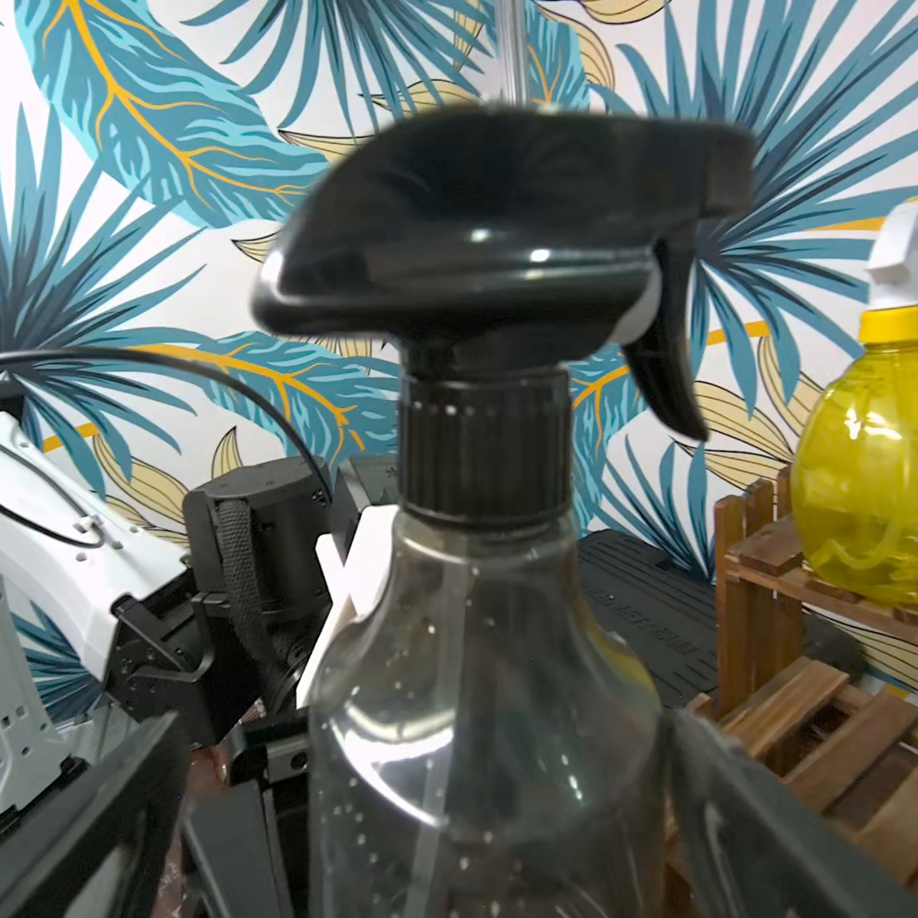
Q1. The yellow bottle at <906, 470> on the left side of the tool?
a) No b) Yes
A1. a

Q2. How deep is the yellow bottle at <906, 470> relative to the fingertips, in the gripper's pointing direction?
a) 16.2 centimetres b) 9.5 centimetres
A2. a

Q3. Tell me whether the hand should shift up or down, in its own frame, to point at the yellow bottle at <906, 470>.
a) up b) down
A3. b

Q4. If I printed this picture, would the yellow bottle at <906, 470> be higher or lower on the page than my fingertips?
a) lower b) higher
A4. b

